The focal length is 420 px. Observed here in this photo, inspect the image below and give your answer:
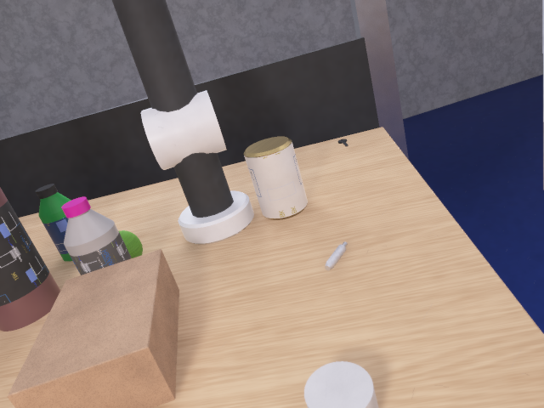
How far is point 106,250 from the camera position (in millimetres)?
514

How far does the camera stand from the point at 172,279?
51.9 centimetres

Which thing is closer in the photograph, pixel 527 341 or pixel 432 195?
pixel 527 341

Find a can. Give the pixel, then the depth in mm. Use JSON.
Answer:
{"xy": [276, 178], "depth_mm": 604}

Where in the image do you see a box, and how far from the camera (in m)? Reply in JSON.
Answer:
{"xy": [106, 341], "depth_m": 0.370}

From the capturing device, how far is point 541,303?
1.578m

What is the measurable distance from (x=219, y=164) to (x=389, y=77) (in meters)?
2.229

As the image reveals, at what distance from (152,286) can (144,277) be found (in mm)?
28

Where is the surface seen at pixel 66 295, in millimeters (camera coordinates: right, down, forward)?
(-228, 102, 467)

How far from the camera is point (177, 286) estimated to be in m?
0.528

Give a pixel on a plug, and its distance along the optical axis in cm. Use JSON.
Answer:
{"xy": [336, 256], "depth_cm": 49.2}

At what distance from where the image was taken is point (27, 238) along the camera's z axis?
1.855ft

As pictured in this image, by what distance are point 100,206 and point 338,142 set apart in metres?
0.544

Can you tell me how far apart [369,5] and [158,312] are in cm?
245.7

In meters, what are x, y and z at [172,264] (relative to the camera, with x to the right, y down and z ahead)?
(-0.143, 0.087, 0.603)

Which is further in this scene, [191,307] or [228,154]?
[228,154]

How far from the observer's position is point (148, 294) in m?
0.422

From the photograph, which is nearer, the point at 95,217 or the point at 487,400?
the point at 487,400

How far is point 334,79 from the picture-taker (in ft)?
3.248

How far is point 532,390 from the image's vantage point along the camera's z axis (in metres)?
0.294
